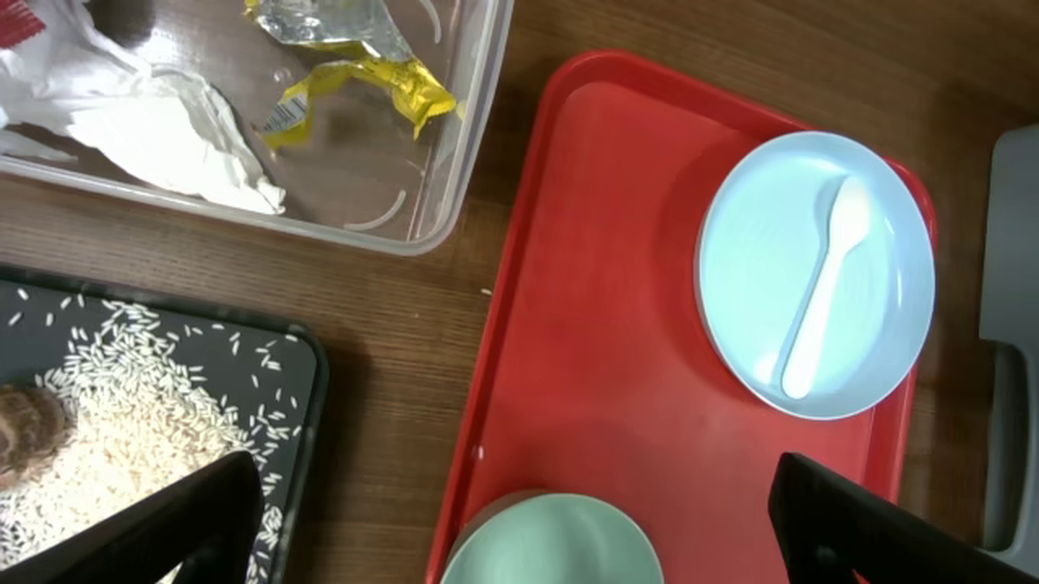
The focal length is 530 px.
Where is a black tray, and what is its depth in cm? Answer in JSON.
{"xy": [34, 343], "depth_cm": 24.4}
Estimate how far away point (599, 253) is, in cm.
31.9
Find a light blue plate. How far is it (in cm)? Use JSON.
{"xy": [763, 237], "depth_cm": 34.5}
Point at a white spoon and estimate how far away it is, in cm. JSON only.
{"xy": [849, 211], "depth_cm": 35.6}
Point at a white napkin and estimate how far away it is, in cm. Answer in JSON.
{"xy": [146, 112], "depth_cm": 23.7}
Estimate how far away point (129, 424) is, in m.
0.247
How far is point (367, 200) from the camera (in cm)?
28.7
